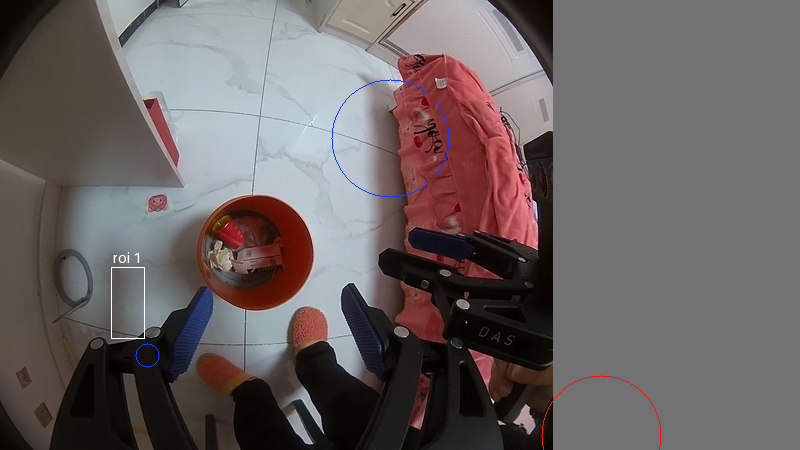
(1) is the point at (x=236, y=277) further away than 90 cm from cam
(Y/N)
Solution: N
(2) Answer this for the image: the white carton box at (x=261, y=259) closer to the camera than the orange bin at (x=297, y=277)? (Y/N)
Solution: N
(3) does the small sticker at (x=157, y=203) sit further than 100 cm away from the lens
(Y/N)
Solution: N
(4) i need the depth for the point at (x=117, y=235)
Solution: Depth: 54.6 cm.
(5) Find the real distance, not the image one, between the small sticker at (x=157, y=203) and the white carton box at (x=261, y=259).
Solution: About 36.8 cm apart.
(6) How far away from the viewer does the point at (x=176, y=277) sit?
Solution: About 59.3 cm from the camera.
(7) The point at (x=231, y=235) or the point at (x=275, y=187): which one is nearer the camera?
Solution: The point at (x=231, y=235) is nearer.
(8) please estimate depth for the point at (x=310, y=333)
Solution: It's 62.4 cm away.
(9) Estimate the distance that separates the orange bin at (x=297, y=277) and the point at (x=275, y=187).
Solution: ~34.4 cm
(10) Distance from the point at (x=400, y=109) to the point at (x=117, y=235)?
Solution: The distance is about 123.0 cm.
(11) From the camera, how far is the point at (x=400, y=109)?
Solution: It's about 71.3 cm away.
